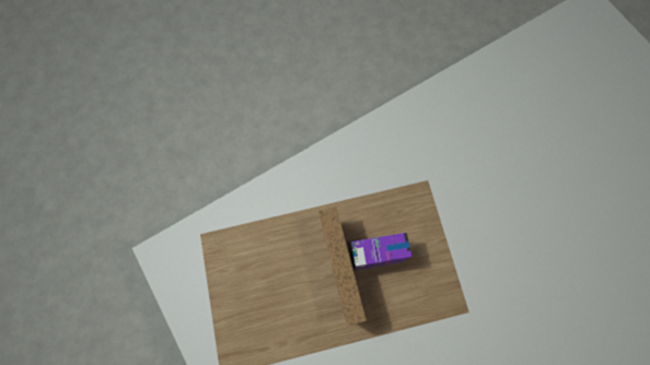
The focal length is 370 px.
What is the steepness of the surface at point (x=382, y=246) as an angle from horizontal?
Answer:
0°.
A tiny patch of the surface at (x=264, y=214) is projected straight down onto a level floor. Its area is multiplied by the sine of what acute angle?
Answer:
89°.
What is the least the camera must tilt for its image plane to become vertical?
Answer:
73°.
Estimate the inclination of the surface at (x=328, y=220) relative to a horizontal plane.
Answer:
0°.
